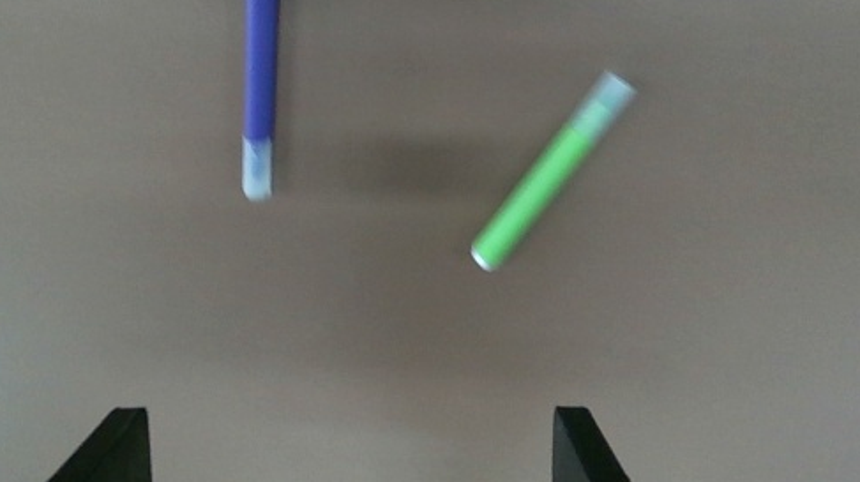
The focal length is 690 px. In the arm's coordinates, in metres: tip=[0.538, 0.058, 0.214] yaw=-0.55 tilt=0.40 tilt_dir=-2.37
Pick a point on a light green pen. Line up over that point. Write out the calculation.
Light green pen: pixel (611, 94)
Going straight down, the gripper lands at: (417, 87)
Gap right in the image: about 0.101 m
Gap up in the image: about -0.002 m
Image right, in the arm's axes = (cos(yaw), sin(yaw)) = (cos(-0.55), sin(-0.55)) = (0.853, -0.523)
Image up, in the arm's axes = (-sin(yaw), cos(yaw)) = (0.523, 0.853)
Move = gap right * image right + gap up * image up = 0.101 * (0.853, -0.523) + (-0.002) * (0.523, 0.853) = (0.085, -0.055) m
Goal = tip + move = (0.538, 0.058) + (0.085, -0.055) = (0.623, 0.003) m
Length of the move = sqrt(0.085^2 + (-0.055)^2) = 0.101 m
Lined up before moving (within 0.02 m)? 0.101 >= 0.02, so no
